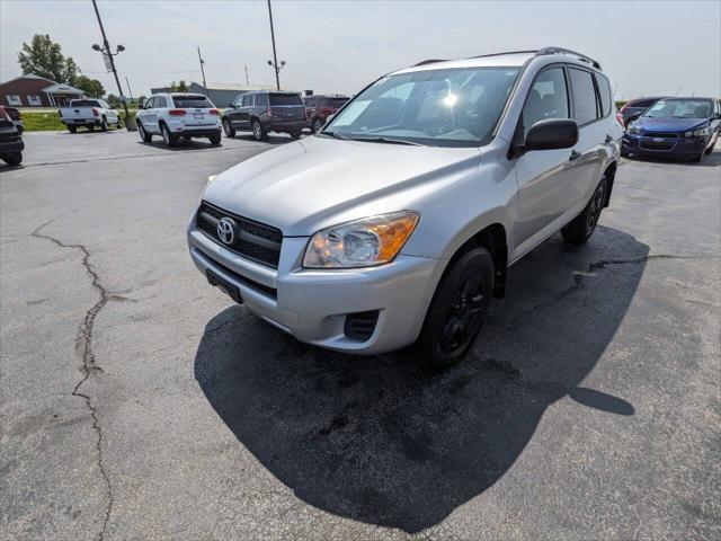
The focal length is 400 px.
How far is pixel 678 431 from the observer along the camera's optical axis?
2057mm

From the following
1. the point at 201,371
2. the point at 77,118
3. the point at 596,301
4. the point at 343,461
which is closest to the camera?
the point at 343,461

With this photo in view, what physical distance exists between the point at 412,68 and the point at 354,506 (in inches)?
133

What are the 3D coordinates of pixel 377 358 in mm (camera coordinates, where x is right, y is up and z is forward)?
(114, -578, 2635)

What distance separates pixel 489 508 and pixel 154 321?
2.64 meters

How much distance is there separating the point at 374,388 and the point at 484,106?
1.95 meters

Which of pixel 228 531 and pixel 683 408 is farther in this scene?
pixel 683 408

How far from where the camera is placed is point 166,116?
1361 cm

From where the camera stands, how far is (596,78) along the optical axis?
13.5 feet

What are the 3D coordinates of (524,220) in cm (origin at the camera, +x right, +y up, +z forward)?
(110, 34, 272)

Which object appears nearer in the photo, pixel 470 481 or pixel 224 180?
pixel 470 481

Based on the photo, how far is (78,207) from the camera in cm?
637

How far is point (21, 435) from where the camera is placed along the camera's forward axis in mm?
2086

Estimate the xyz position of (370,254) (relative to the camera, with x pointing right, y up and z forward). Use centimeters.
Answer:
(4, 8, 187)

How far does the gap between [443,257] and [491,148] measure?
87 centimetres

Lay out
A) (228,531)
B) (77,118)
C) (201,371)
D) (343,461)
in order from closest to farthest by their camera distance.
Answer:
1. (228,531)
2. (343,461)
3. (201,371)
4. (77,118)

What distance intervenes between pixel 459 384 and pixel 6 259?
4837 mm

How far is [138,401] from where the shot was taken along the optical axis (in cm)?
231

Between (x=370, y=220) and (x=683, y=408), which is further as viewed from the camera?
(x=683, y=408)

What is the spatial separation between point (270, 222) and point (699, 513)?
2.24 meters

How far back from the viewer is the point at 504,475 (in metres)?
1.83

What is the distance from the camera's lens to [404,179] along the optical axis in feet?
6.80

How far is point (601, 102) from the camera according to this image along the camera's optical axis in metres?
4.14
